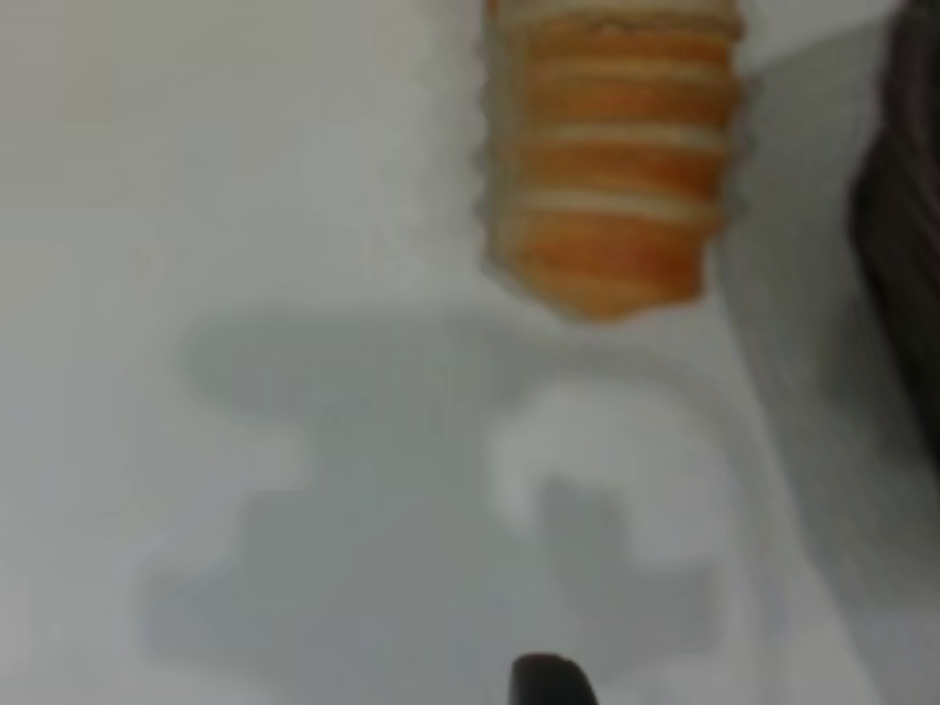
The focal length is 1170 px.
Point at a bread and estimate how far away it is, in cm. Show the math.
Position in the image: (615, 100)
Opposite edges: (492, 159), (728, 159)
Apparent size = 728 - 492 = 236 px
Actual size: about 5.9 cm
Distance from the camera = focal length * actual size / apparent size = 1170 * 5.9 / 236 = 29.2 cm
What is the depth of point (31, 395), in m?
0.333
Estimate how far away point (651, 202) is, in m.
0.293
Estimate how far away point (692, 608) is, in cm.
33.1
